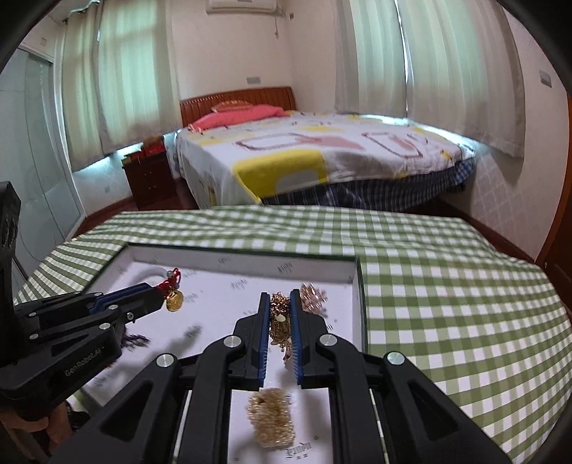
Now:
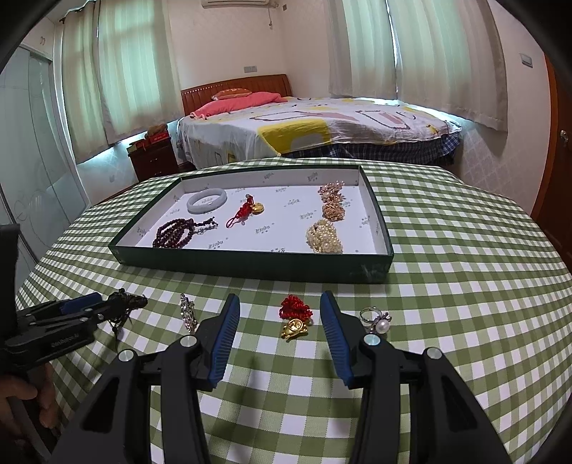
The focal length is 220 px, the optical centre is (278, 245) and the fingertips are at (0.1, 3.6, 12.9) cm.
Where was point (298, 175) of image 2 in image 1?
[264, 264]
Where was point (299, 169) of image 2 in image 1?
[265, 256]
